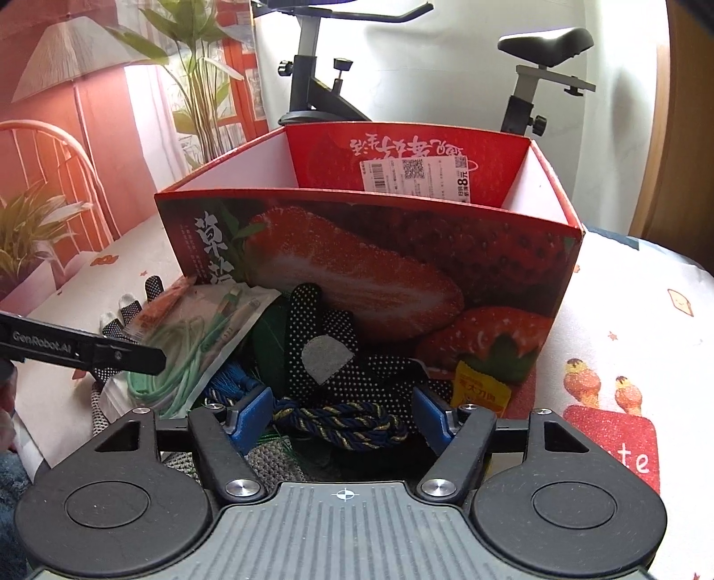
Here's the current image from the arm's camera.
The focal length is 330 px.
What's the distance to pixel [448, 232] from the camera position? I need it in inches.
6.5

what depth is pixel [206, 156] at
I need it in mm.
644

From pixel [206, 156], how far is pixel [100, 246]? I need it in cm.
31.5

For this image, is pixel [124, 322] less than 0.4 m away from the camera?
Yes

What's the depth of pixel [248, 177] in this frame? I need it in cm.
34.2

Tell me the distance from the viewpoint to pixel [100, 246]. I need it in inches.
18.6

